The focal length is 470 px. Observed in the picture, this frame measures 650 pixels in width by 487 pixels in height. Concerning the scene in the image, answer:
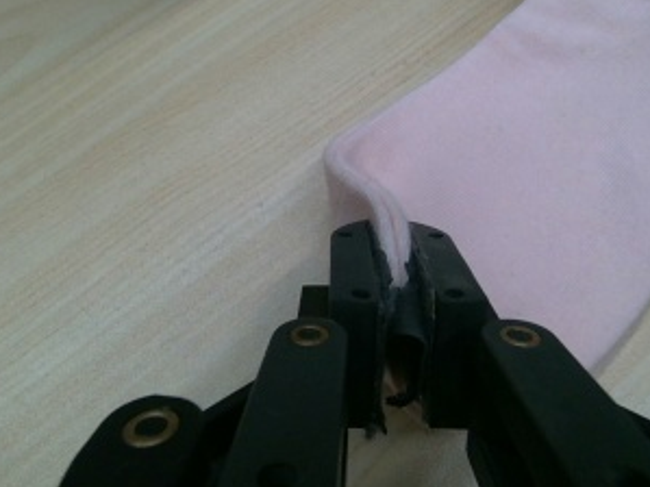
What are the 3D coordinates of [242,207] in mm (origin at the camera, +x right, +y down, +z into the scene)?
(-22, -10, 129)

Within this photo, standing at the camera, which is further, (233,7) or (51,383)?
(233,7)

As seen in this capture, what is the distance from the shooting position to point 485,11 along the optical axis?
0.510 ft

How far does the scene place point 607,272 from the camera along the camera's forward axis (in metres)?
0.104

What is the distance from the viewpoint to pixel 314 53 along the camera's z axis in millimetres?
150

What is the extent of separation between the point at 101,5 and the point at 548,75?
14.6 centimetres

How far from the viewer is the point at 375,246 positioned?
9.1cm

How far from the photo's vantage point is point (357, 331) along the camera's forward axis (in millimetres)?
71

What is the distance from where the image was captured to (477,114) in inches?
4.93

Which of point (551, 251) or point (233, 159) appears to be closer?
point (551, 251)

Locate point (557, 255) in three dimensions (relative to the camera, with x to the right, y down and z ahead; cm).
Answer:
(5.3, 0.3, 10.6)

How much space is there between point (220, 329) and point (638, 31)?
0.146 meters

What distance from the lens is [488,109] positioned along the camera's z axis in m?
0.126

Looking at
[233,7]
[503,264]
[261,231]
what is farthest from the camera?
[233,7]

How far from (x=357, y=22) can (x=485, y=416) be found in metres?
0.132

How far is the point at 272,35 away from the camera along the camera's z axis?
0.153 metres

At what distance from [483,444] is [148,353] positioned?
80 millimetres

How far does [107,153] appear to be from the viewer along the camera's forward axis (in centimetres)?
13.7

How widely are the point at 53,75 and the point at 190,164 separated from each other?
0.057 metres

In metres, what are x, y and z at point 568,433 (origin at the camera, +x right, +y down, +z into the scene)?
(0.026, 0.020, 0.049)

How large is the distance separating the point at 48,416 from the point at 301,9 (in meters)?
0.138

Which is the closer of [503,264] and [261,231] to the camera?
[503,264]

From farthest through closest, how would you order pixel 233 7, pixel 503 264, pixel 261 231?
pixel 233 7 > pixel 261 231 > pixel 503 264
